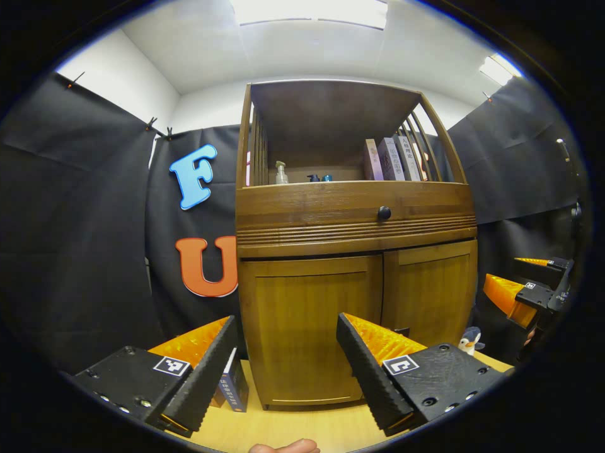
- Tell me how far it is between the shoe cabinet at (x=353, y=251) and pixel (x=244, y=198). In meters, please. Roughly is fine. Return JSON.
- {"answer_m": 0.23}
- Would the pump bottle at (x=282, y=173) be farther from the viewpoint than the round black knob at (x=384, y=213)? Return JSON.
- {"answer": true}
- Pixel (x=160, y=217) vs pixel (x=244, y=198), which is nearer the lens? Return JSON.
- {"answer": "pixel (x=244, y=198)"}
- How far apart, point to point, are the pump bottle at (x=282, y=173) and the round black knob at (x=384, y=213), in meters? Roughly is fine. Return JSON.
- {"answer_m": 0.48}
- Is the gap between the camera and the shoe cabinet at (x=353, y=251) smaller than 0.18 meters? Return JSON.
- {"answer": false}
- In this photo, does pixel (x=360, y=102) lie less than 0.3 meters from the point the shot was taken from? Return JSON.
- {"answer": false}
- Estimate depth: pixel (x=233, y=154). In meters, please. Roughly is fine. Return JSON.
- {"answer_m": 0.88}
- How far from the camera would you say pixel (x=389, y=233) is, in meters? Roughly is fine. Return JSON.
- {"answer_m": 0.36}
